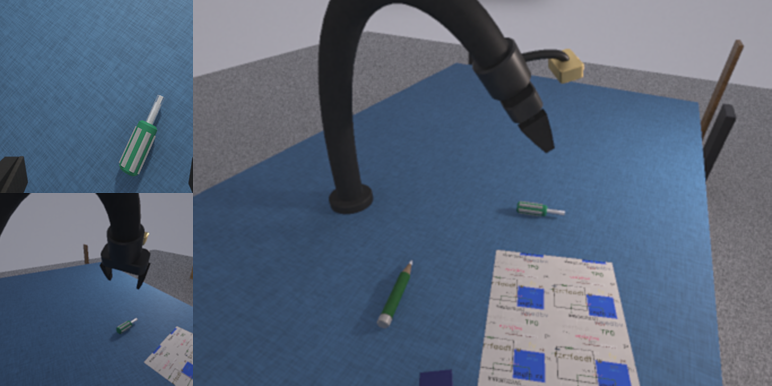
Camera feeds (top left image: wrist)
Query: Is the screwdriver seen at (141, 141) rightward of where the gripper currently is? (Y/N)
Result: Y.
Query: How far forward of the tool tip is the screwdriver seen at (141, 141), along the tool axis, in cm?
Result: 12.8 cm.
